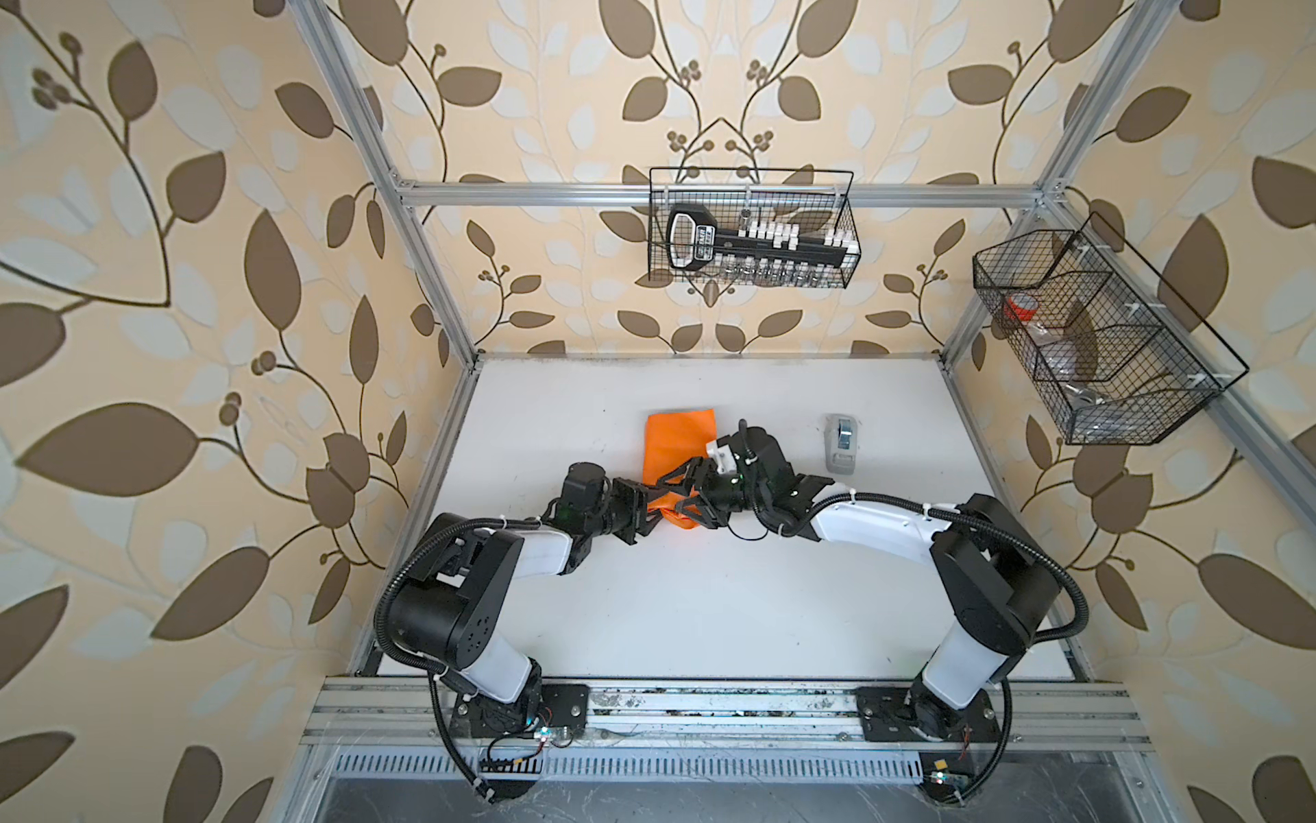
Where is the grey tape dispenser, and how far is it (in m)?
(839, 430), 1.021 m
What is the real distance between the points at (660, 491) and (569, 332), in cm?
54.1
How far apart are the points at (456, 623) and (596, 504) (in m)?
0.326
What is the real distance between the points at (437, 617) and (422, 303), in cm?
82.6
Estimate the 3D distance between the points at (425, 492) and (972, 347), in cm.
127.4
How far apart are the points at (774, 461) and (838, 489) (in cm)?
9.0
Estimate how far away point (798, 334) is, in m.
1.210
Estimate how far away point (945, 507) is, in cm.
51.9
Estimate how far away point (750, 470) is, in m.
0.695
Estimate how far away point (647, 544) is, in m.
0.850
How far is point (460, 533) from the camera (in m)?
0.532
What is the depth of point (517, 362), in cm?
123.1
